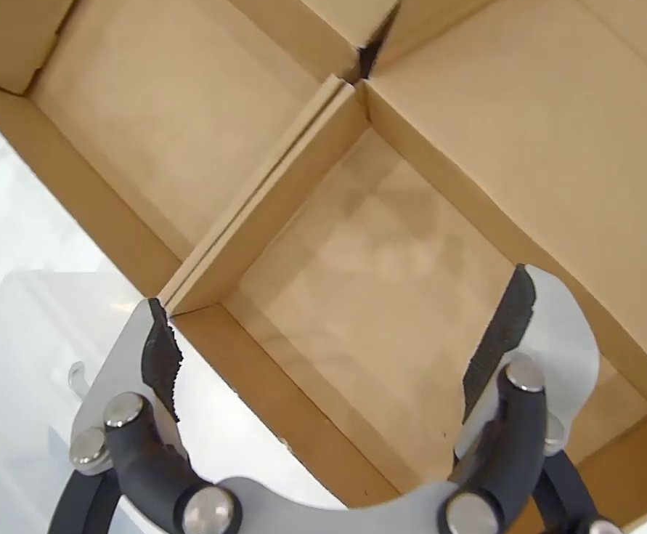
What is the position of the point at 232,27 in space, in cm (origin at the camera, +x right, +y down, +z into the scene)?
(-7.9, -20.1, 29.7)

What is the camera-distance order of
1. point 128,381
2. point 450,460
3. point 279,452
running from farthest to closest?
point 279,452 → point 450,460 → point 128,381

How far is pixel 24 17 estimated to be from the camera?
0.321 m

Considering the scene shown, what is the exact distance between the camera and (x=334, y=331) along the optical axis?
0.295 metres

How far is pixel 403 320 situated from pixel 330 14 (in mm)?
215

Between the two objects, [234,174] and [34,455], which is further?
[34,455]

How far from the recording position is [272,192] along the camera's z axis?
23.9cm

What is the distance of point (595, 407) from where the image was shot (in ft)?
0.784

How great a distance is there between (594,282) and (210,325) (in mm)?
272

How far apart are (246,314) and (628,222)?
0.293m

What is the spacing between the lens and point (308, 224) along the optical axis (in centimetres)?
29.5

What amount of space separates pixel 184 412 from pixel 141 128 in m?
0.276

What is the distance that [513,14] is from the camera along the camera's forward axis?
240 millimetres

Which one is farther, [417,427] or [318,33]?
[417,427]

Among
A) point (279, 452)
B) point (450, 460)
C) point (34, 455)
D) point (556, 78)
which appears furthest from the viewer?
point (34, 455)

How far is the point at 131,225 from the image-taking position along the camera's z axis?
0.323 meters

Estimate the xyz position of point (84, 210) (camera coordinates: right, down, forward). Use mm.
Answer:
(-202, -47, 299)

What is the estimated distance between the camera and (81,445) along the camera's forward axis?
7.6cm

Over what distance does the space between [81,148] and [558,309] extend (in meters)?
0.422

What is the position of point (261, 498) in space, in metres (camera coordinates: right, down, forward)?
(-0.011, 0.040, 0.059)

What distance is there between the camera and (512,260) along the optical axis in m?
0.244

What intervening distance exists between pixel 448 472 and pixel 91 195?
0.392m

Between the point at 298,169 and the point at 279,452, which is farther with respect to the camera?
the point at 279,452
